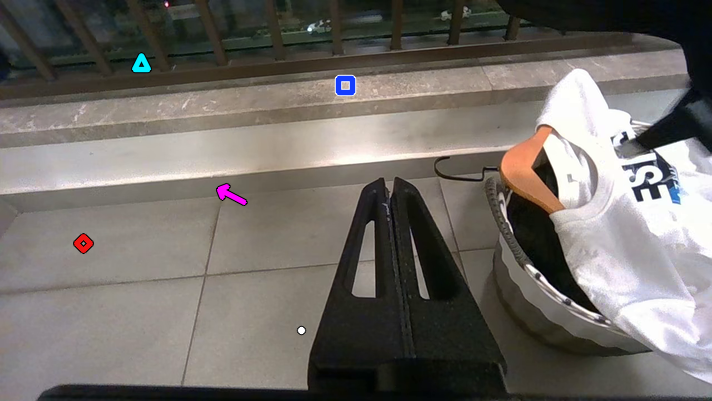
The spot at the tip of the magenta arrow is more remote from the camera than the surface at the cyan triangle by 0.15 m.
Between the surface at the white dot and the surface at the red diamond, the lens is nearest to the surface at the white dot.
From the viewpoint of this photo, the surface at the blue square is 0.78 m away.
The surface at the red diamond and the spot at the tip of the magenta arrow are 0.35 m apart.
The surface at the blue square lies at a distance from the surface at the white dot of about 0.51 m.
